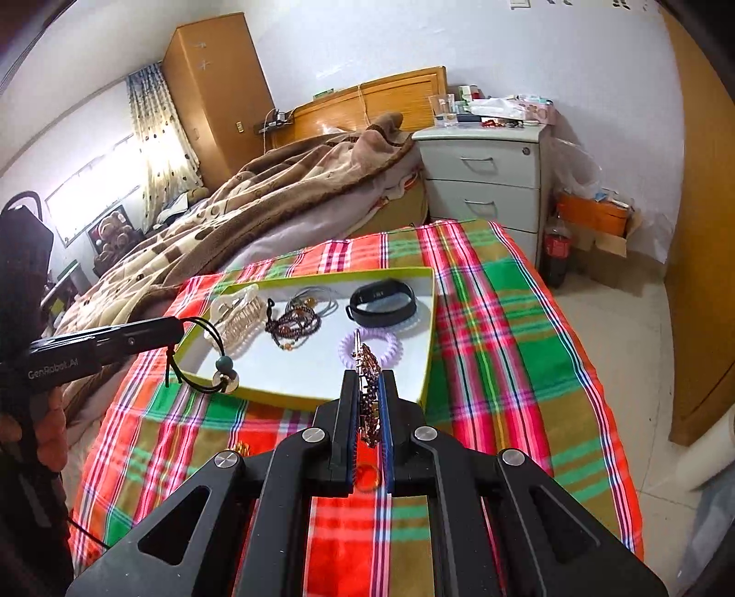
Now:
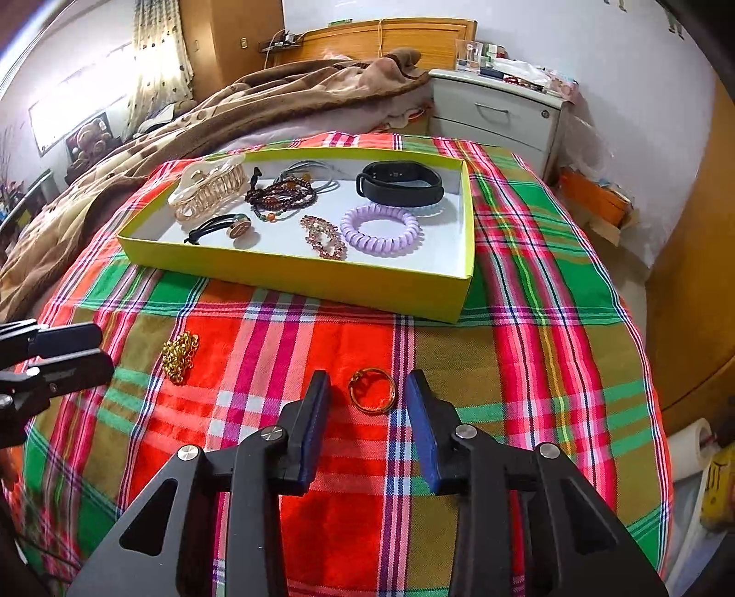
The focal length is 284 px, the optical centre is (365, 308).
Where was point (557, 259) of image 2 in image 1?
[520, 343]
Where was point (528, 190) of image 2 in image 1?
[500, 270]
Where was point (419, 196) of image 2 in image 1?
[396, 316]
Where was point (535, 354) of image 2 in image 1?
[487, 440]
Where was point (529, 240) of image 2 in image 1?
[494, 331]
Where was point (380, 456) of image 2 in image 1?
[371, 517]
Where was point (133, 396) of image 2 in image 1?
hidden
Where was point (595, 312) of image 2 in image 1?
[552, 386]
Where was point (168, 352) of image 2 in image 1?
hidden
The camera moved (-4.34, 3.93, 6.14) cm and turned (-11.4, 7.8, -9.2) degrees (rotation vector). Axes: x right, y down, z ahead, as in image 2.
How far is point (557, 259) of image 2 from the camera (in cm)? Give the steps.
Same point in image 1: (520, 343)
Lens distortion: too large to triangulate
Estimated depth ≈ 17.1 cm
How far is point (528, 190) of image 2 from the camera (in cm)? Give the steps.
Same point in image 1: (500, 270)
Lens distortion: too large to triangulate
Estimated depth ≈ 22.8 cm
